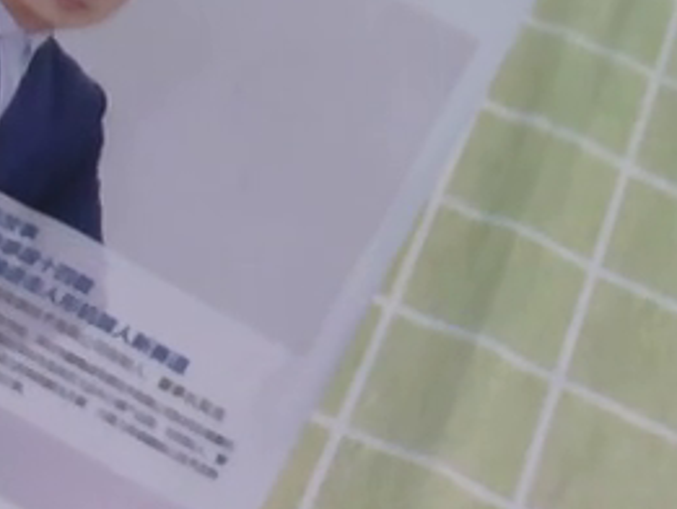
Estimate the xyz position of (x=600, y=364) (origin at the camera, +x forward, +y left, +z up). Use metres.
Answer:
(0.428, -0.071, -0.030)

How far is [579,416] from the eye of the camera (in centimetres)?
41.7

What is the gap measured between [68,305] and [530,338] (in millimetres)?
124

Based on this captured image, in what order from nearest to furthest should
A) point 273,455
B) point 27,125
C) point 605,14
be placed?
1. point 273,455
2. point 27,125
3. point 605,14

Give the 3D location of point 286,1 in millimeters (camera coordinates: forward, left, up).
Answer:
(467, 16, 76)

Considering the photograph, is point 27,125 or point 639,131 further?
point 639,131

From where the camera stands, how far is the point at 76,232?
405 millimetres

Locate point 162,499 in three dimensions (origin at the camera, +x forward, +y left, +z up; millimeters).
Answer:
(373, 41, -57)

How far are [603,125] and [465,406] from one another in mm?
114

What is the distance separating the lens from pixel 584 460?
41.0cm

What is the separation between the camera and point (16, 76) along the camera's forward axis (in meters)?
0.425

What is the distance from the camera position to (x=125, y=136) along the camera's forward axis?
425 millimetres

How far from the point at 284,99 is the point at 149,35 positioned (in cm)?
4.3

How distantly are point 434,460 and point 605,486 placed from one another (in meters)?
0.046

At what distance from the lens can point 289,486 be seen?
38.5cm

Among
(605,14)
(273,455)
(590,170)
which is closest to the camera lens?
(273,455)

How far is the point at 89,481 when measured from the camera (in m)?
0.371

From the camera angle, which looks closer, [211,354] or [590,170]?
[211,354]

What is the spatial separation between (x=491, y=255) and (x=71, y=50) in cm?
13.0

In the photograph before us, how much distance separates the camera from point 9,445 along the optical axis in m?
0.371

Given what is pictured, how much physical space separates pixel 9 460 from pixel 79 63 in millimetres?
119

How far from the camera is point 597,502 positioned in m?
0.405
